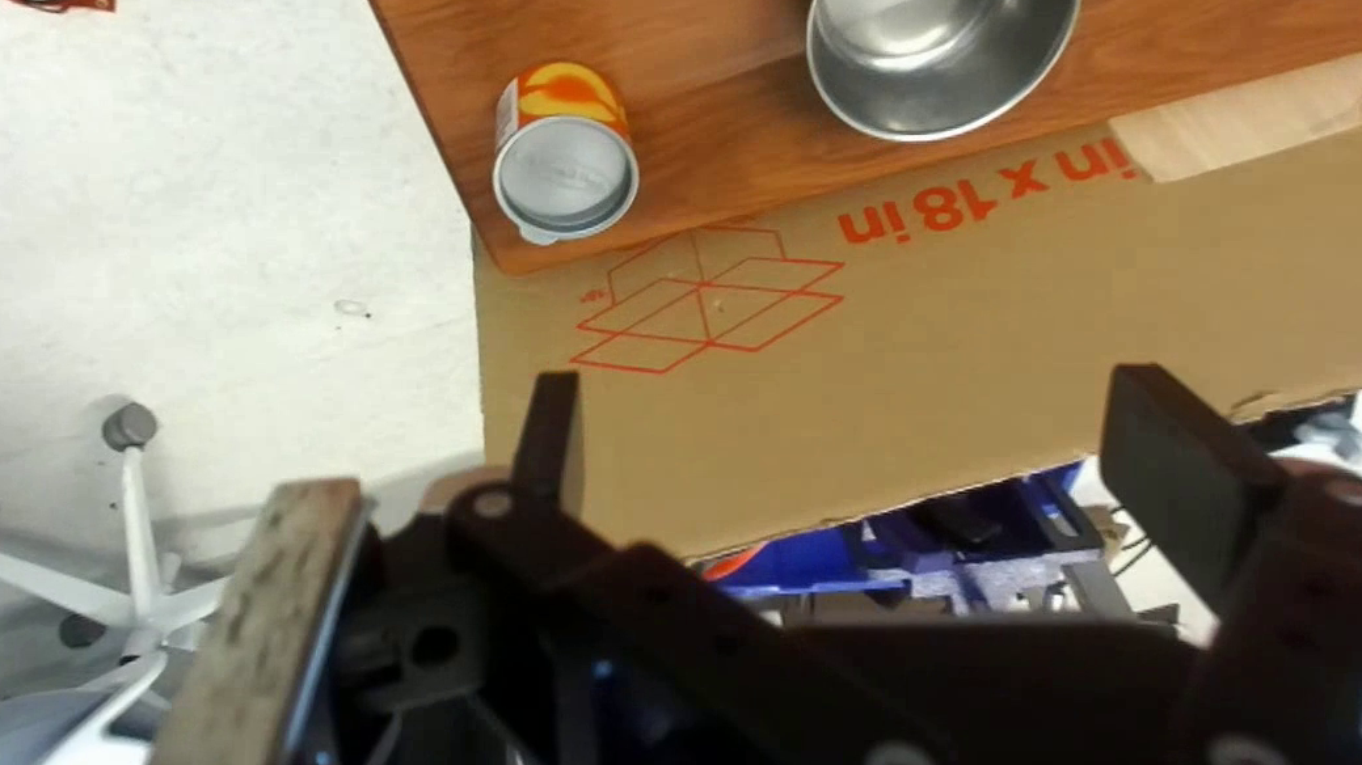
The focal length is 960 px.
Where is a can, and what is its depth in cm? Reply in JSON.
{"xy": [566, 170], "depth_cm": 43.8}
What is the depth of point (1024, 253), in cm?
49.1
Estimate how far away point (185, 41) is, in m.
1.129
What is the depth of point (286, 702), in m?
0.084
